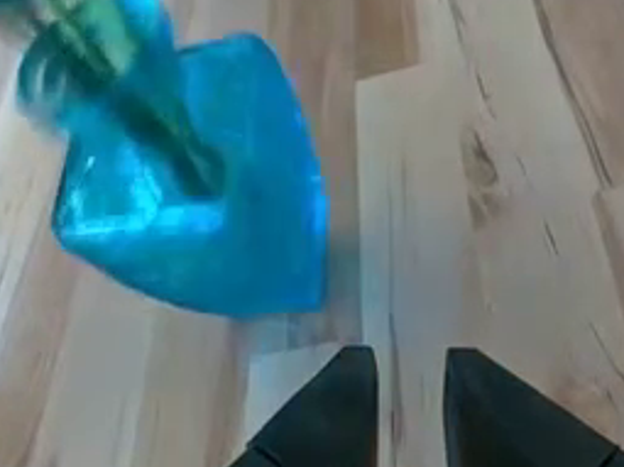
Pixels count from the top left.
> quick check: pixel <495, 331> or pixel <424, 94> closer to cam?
Pixel <495, 331>, it seems.
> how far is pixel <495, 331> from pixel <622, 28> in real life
Straight line: 0.158 m.
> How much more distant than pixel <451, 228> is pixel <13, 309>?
Roughly 0.060 m farther from the camera.
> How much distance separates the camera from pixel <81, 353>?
I'd say 0.327 m.
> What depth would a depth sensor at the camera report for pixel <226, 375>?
0.293 m or so.
